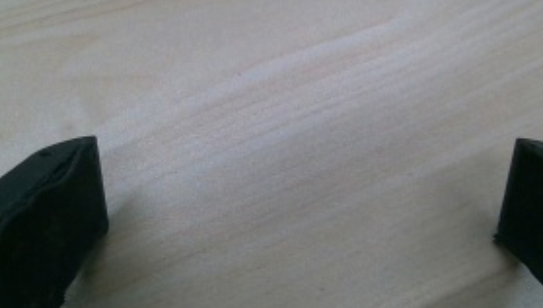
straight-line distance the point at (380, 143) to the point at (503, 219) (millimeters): 34
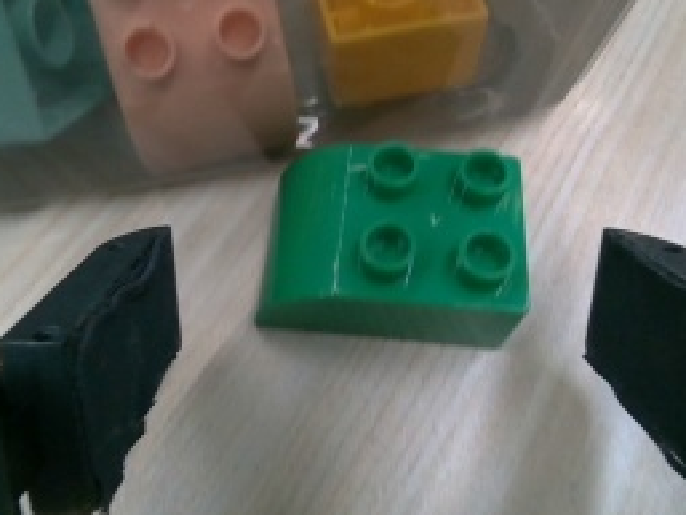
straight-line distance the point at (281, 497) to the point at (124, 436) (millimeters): 36
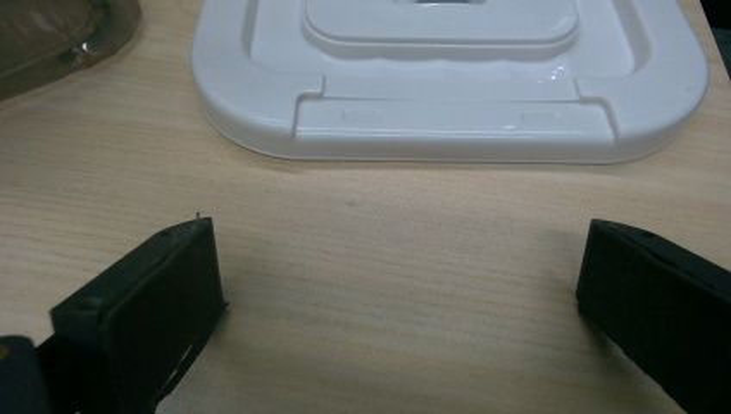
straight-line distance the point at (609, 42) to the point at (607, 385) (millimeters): 112
